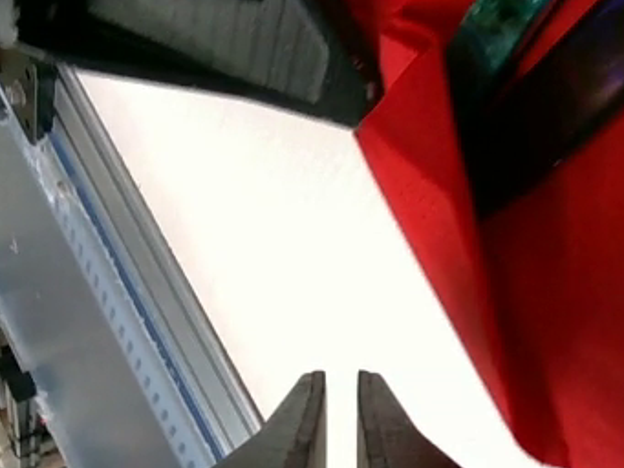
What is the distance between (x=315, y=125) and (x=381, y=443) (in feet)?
0.408

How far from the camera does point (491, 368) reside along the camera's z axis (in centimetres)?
16.9

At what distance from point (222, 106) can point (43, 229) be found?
29.2cm

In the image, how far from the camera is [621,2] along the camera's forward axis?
119 millimetres

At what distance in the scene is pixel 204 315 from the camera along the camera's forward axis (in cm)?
31.8

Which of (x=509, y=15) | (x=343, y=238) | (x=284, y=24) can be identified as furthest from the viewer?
(x=343, y=238)

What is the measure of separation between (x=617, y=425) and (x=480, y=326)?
3.8 centimetres

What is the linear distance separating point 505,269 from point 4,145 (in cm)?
42.9

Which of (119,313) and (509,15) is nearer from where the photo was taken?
(509,15)

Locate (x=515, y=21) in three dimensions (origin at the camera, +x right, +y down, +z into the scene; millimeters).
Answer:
(38, -39, 135)

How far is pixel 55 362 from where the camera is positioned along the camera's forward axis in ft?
2.046

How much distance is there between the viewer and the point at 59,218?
444 millimetres

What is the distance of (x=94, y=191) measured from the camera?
0.382 meters

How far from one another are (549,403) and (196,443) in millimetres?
244

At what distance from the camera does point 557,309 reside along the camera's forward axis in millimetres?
156

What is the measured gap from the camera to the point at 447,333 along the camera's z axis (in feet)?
0.621

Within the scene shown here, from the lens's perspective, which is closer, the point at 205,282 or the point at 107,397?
the point at 205,282

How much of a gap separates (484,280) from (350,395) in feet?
0.301

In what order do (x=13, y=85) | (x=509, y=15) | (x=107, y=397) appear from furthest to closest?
(x=107, y=397), (x=13, y=85), (x=509, y=15)

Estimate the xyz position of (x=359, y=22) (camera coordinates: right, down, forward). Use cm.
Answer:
(1.1, -5.0, 17.4)

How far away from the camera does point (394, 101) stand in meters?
0.162

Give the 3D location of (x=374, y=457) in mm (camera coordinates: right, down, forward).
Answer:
(8, 30, 95)

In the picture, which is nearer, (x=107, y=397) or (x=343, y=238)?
(x=343, y=238)
